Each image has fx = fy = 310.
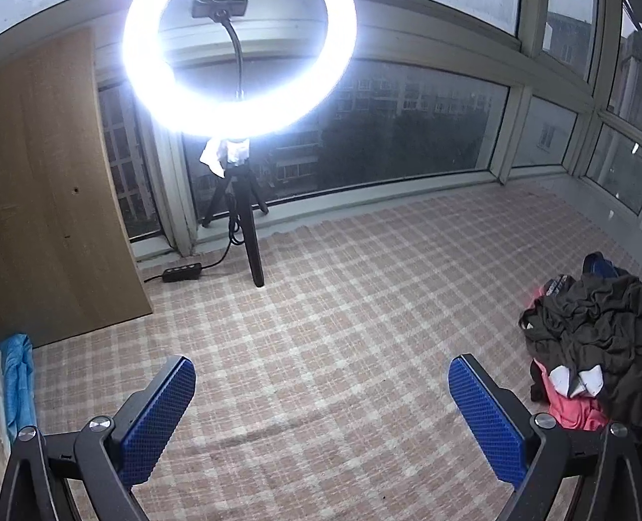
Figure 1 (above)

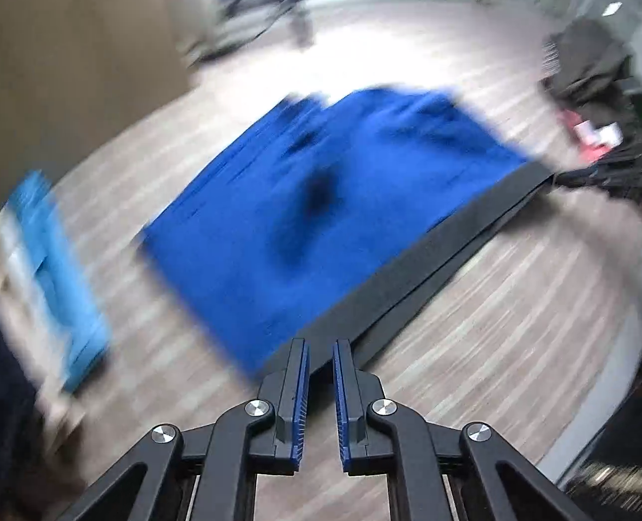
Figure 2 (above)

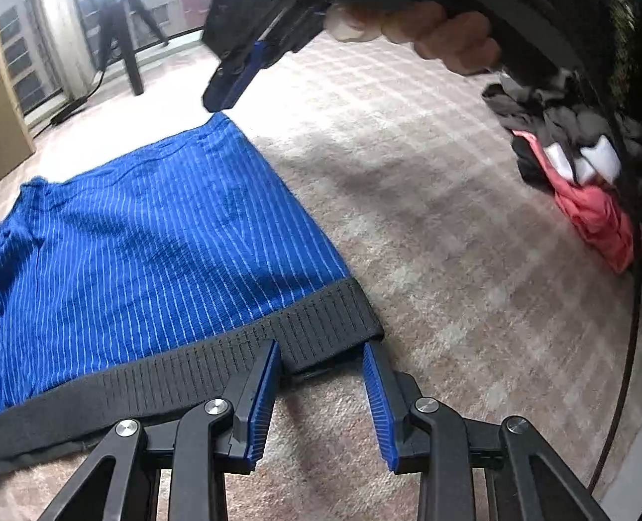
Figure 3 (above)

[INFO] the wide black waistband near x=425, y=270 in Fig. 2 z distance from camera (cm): 24.6
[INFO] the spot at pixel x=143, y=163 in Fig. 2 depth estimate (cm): 30.8
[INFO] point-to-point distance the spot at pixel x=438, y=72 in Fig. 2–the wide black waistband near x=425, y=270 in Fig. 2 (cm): 35.4
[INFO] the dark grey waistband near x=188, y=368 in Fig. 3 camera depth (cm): 12.5
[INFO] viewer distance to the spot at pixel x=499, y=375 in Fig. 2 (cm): 22.0
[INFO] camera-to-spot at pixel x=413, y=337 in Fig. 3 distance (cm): 14.1
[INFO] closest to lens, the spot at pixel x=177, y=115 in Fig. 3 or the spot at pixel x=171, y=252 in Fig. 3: spot at pixel x=171, y=252 in Fig. 3
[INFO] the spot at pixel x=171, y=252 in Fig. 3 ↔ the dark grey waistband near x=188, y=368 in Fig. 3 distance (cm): 6.9
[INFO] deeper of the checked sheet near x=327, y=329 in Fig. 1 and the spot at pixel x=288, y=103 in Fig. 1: checked sheet near x=327, y=329 in Fig. 1
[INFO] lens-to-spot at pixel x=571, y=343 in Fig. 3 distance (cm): 13.2
